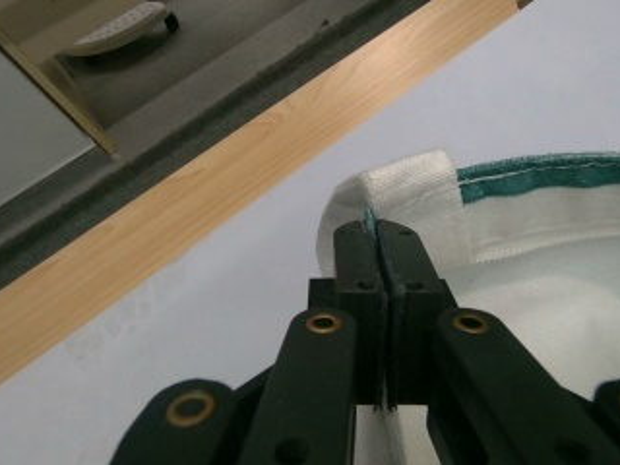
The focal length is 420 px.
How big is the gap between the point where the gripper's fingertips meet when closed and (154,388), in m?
0.189

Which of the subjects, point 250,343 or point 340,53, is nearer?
point 250,343

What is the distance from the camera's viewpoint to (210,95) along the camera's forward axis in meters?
1.328

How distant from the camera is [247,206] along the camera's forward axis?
11.64 inches

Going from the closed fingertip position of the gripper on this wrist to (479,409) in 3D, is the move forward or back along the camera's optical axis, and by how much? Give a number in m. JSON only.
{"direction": "back", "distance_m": 0.057}

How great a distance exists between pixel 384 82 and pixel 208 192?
6.82 inches

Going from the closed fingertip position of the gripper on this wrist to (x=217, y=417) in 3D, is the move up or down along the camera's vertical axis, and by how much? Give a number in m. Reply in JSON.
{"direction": "down", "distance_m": 0.018}

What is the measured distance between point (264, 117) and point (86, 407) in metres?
0.251

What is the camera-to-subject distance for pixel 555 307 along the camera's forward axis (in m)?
0.196

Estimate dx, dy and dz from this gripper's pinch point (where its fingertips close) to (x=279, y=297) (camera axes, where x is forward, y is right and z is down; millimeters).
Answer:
(142, -33, 33)

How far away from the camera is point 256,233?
28.2 cm

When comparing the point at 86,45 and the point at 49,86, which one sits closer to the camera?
the point at 49,86

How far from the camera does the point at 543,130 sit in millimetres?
268

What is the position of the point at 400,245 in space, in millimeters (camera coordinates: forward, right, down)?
(94, 20, 3)

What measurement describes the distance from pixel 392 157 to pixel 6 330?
1.000ft

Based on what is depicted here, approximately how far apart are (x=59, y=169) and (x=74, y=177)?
0.047 meters

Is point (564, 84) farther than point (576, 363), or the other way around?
point (564, 84)

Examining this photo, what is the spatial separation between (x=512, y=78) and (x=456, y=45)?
0.079m

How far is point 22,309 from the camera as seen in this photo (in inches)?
12.65

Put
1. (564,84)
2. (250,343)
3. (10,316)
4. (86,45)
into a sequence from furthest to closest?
(86,45), (10,316), (564,84), (250,343)

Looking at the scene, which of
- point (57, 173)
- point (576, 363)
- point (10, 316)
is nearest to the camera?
point (576, 363)

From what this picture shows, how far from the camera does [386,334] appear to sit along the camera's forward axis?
80mm

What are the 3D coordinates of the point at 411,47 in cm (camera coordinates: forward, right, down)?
(36.6, 9.0, -16.4)

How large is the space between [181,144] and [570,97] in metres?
1.209

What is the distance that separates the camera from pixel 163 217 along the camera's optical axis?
1.096 feet

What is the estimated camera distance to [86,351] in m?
0.268

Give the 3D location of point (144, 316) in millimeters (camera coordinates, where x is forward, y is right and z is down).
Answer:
(271, -105, 54)
